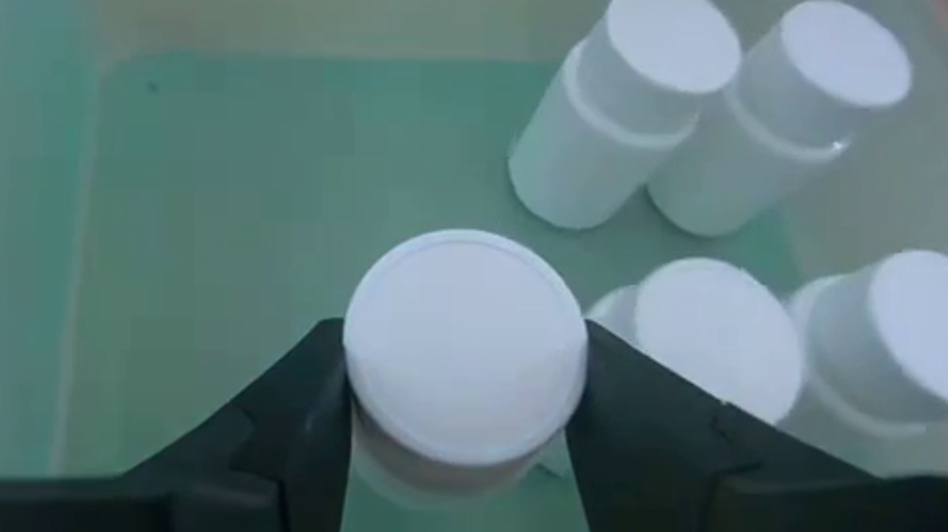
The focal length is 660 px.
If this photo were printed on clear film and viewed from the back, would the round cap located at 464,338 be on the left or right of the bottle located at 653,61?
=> right
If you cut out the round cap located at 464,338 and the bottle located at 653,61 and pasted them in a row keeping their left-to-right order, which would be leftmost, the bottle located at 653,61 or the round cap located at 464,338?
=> the round cap
